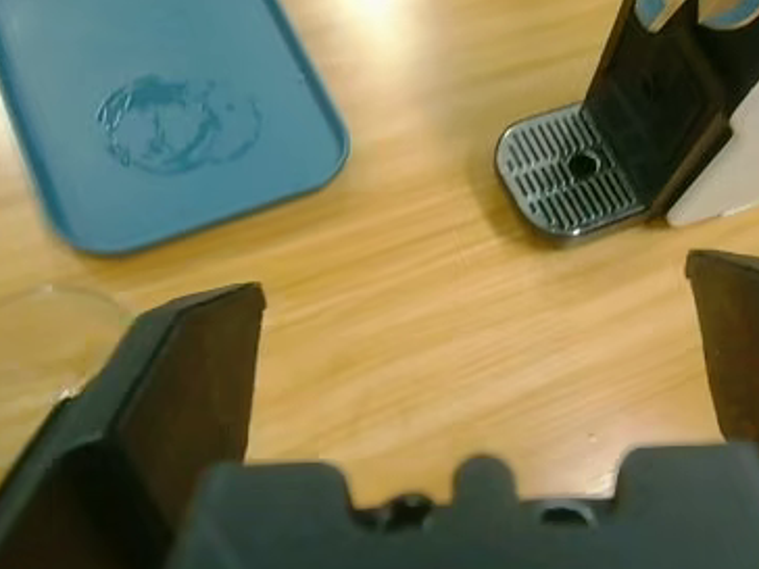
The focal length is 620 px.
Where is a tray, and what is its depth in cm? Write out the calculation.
Pixel: (151, 73)
Opposite edges: (11, 118), (286, 21)
Size in pixels = √((286 - 11)² + (118 - 21)²) = 292 px
Physical size ≈ 17.2 cm
Distance = focal length · physical size / size in pixels = 620 · 17.2 / 292 = 36.5 cm
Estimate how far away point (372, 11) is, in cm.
42.5
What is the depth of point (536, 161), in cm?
37.4
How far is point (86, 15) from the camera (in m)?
0.385
